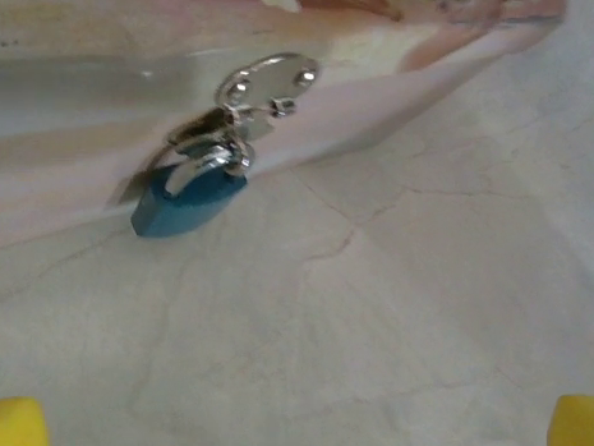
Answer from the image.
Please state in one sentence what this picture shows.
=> The picture shows a blue padlock hanging from a silvery metal fitting on a glossy, pale pink object that rests on a light, stone-like surface.
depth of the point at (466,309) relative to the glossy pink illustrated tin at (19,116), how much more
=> 145 mm
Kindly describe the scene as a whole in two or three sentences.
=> A glossy object with pale pink and cream colouring lies across the upper part of the view, with a shiny metal fitting and a blue padlock attached to it. Beneath it is a pale grey surface that resembles marble. Two yellow gripper tips are visible at the lower corners.
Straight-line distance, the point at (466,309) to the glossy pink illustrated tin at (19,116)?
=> 189 mm
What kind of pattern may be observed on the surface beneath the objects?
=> It bears thin, irregular veins like those of marble.
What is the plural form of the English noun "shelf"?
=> The plural form of "shelf" is "shelves".
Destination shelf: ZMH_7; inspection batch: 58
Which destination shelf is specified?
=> Shelf ZMH_7
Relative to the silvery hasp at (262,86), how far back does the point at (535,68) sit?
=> 235 mm
